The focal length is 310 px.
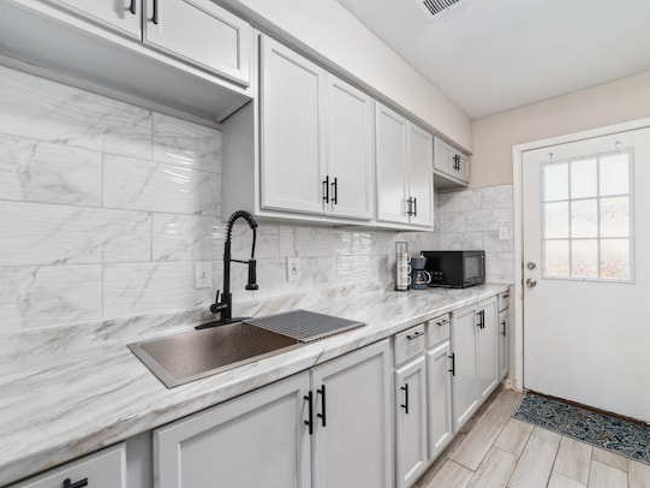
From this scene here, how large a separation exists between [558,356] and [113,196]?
10.3ft

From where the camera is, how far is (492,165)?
279 centimetres

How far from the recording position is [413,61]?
2054 mm

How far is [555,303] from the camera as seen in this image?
7.90ft

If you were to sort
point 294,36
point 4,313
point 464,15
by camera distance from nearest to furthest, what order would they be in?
point 4,313
point 294,36
point 464,15

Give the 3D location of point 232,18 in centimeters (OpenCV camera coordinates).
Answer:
(-35, -86, 119)

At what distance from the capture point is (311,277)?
6.09ft

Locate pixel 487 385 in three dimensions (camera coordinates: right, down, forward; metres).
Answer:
(1.23, 1.07, 2.25)

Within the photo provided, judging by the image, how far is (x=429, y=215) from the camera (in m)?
2.31

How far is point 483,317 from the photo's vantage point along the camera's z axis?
217 centimetres

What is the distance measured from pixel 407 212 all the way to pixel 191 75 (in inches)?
58.5

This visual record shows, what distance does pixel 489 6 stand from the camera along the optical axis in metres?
1.57

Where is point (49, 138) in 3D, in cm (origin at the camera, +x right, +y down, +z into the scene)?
(-93, -36, 108)

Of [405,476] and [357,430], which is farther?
[405,476]

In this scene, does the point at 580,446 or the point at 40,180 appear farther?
the point at 580,446

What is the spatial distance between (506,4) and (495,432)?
2541 millimetres

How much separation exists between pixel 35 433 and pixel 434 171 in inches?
98.1

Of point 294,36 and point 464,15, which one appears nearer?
point 294,36

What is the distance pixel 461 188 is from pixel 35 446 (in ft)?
10.4

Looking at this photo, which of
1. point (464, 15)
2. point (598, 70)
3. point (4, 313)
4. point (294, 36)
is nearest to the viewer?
point (4, 313)

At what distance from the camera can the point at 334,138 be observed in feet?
5.22

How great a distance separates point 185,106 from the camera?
1.35m

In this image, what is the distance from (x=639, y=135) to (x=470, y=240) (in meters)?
1.37
